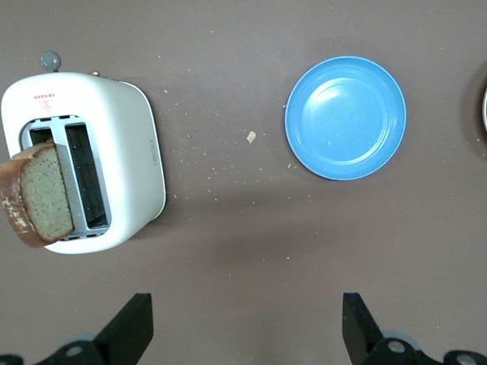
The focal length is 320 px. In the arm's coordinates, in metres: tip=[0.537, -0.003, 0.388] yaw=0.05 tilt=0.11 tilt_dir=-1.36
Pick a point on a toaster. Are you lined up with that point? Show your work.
Toaster: at (125, 158)
Going straight down, the gripper lands at: (259, 169)
Offset right in the picture ≈ -0.164 m
Offset up in the picture ≈ 0.042 m
Picture right, in the arm's axes = (cos(yaw), sin(yaw)) = (cos(0.05), sin(0.05)) = (0.999, 0.050)
Picture up, in the arm's axes = (-sin(yaw), cos(yaw)) = (-0.050, 0.999)
Move = offset right · picture right + offset up · picture up = -0.164 · (0.999, 0.050) + 0.042 · (-0.050, 0.999) = (-0.166, 0.034) m
Target = tip + move = (0.537, -0.003) + (-0.166, 0.034) = (0.371, 0.031) m
Length of the move = √((-0.166)² + 0.034²) = 0.169 m
Lined up (within 0.02 m)? 0.169 ≥ 0.02, so no
